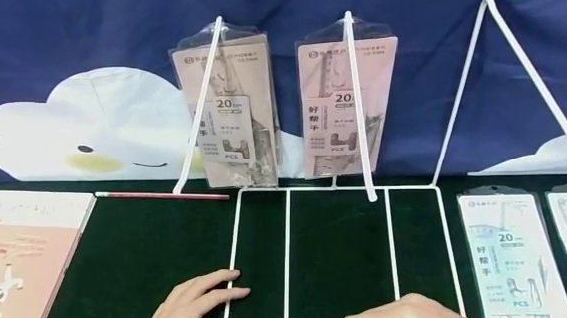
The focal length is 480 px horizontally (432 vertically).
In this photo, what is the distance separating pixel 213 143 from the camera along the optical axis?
20.40 inches

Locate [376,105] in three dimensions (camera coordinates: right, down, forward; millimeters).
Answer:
(90, -58, 475)

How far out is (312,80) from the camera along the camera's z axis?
1.489 ft

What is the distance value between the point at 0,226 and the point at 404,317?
557 millimetres

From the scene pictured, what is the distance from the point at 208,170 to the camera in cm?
56.1

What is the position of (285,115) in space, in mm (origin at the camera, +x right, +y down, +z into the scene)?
(2, -53, 530)

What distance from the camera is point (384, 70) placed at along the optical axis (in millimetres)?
440

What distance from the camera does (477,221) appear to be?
587 mm

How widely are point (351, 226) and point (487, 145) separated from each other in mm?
187

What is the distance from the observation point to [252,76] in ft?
1.48

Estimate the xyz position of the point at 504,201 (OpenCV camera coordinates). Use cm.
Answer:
(27.0, 5.9, 60.0)

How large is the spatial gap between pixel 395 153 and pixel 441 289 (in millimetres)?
182

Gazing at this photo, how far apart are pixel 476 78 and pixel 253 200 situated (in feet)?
1.03

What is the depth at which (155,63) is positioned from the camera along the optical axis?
46.7 cm

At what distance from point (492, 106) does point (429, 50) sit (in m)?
0.10

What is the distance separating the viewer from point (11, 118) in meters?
0.54

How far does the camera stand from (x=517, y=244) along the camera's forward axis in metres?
0.55
